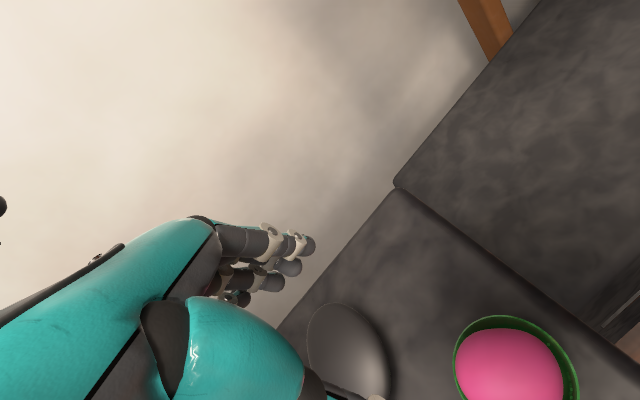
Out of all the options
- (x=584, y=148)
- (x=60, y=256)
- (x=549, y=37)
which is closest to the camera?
(x=584, y=148)

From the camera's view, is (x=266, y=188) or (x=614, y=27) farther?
(x=266, y=188)

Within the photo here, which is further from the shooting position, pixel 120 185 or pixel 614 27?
pixel 120 185

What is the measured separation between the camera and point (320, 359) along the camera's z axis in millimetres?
322

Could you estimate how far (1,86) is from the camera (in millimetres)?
535

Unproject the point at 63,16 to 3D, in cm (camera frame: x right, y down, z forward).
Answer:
(-43.3, -31.0, 52.4)

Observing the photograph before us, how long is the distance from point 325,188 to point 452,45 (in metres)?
0.537

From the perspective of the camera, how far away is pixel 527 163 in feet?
1.822

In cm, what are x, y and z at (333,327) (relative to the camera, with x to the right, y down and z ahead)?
(1.4, 13.5, 33.0)

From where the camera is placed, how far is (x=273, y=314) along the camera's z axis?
1.125 metres

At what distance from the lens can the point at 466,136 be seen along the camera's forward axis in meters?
0.665

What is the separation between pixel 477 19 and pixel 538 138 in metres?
0.380

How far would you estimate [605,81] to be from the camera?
0.522 meters

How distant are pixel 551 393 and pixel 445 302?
4.44 inches

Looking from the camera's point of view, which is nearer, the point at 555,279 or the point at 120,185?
the point at 555,279

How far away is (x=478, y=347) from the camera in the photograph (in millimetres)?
206

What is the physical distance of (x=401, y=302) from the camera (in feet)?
1.056

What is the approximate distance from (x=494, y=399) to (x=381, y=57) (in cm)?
78.3

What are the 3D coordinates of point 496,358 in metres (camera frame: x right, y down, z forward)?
(0.111, 0.100, 0.196)

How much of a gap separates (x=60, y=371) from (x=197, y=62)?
70.6 cm

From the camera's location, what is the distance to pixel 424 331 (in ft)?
0.965

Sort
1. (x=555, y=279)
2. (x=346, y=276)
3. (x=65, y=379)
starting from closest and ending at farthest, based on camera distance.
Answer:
1. (x=65, y=379)
2. (x=346, y=276)
3. (x=555, y=279)

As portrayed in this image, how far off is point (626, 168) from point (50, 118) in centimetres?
97.2
